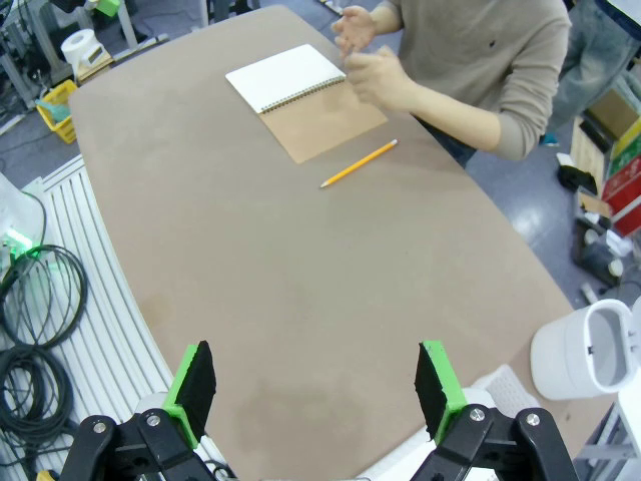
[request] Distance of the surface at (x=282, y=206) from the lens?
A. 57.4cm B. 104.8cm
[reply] A
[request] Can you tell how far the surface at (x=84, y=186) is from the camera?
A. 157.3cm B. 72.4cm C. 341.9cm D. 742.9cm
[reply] B
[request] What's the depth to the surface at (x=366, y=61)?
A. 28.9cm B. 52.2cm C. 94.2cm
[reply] B
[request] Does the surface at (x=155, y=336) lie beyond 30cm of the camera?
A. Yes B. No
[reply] A
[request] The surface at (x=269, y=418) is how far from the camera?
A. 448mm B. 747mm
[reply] A
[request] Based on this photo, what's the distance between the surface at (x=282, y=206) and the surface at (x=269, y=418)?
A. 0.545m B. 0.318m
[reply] B
